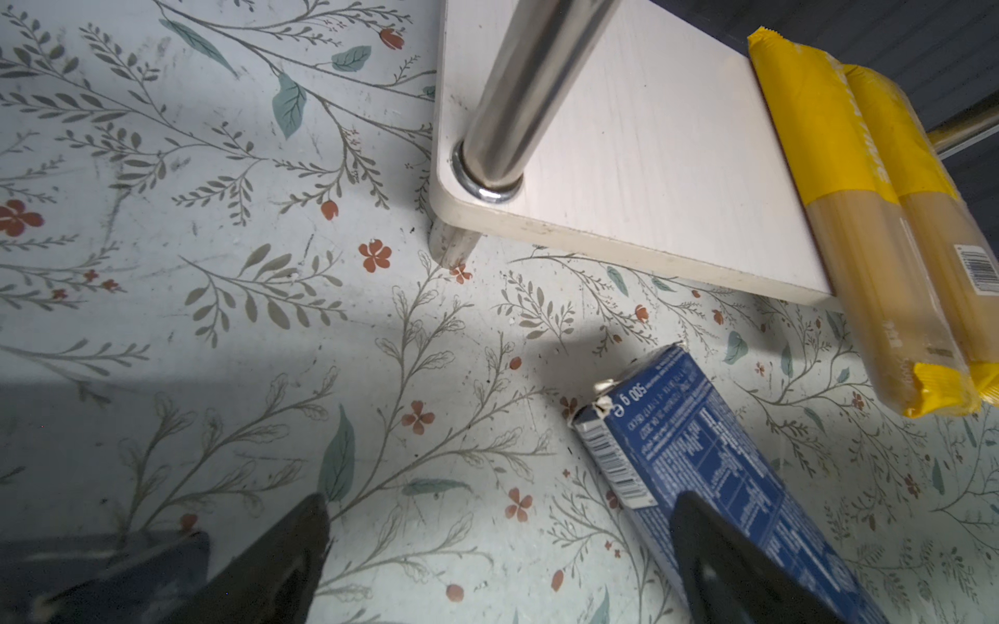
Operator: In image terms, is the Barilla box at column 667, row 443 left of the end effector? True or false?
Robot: false
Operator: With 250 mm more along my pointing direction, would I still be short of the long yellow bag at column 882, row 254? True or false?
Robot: false
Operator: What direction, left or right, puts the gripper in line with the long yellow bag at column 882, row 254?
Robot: right
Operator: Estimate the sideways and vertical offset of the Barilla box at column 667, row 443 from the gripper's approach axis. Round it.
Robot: 7 cm to the right, 3 cm down
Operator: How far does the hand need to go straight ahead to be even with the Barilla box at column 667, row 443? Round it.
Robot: approximately 5 cm
